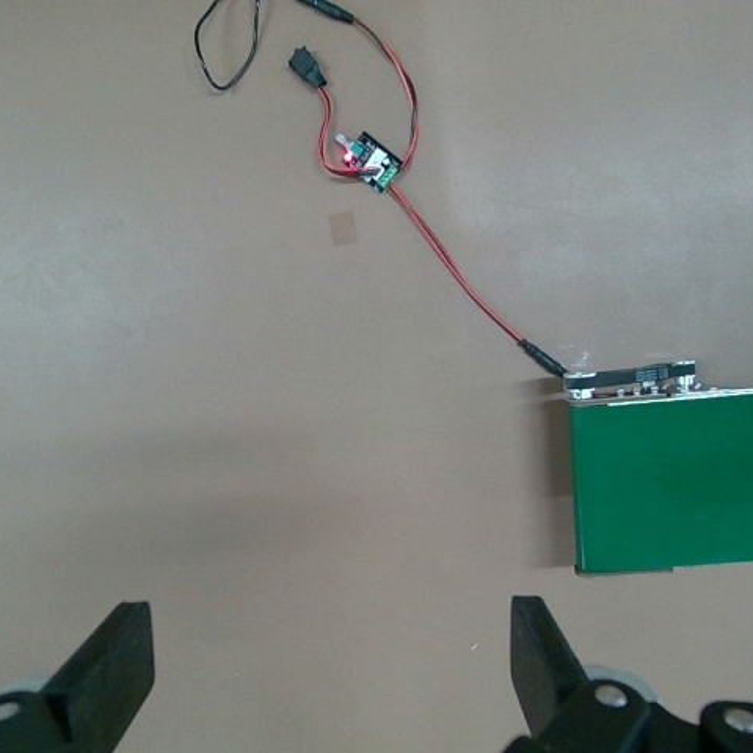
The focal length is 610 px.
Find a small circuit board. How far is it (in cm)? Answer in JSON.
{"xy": [366, 156], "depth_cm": 56.0}
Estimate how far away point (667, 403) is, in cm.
51.0
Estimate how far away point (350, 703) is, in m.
0.63
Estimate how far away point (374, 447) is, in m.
0.60
